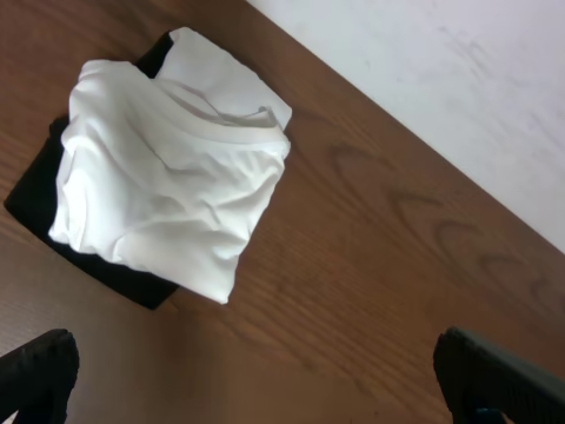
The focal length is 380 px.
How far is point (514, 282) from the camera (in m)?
0.614
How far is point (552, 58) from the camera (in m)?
0.360
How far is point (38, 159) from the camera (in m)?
0.338
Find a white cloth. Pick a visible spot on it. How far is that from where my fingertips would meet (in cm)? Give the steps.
Where the fingertips would meet: pixel (254, 347), depth ≈ 9.5 cm
White cloth: pixel (175, 141), depth ≈ 32.7 cm
Ahead = object depth - fingertip depth = 32.7 - 9.5 = 23.2 cm
Right of the fingertips ≈ -6.9 cm
Down from the fingertips ≈ -9.4 cm
Total distance = sqrt(ahead^2 + right^2 + down^2) = sqrt(23.2^2 + (-6.9)^2 + (-9.4)^2) = 26.0 cm
